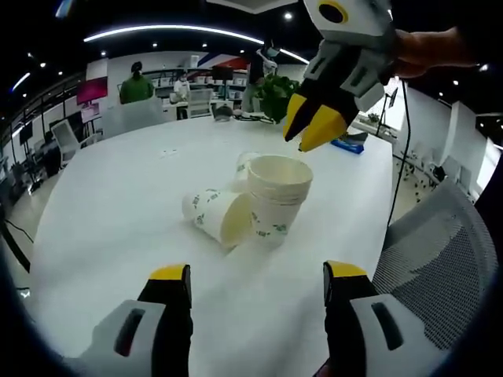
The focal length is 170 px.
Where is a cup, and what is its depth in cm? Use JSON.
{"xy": [218, 212], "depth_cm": 19.2}
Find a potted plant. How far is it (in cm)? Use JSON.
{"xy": [275, 93], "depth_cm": 67.4}
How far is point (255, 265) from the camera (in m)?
0.194
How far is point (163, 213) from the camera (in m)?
0.255
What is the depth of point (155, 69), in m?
3.271
